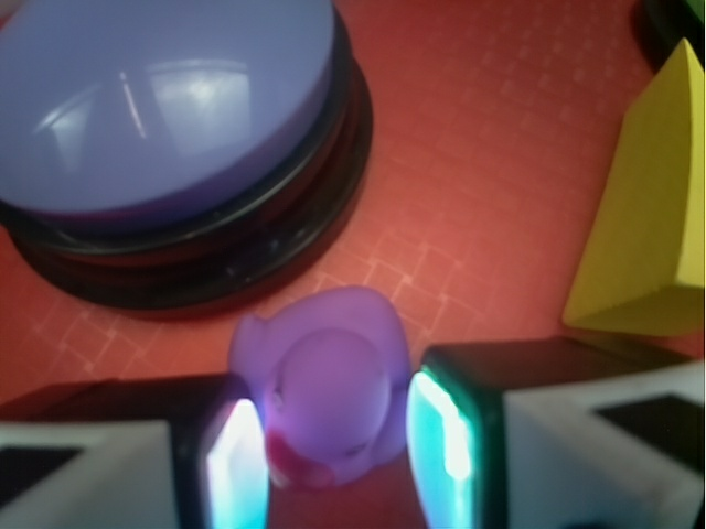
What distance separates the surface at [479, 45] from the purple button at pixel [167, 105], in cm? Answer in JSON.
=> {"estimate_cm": 9.1}
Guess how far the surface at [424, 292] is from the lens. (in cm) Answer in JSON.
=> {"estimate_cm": 7.7}
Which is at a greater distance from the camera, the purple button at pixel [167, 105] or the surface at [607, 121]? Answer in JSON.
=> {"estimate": "surface at [607, 121]"}
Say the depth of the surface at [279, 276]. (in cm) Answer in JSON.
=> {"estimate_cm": 7.1}
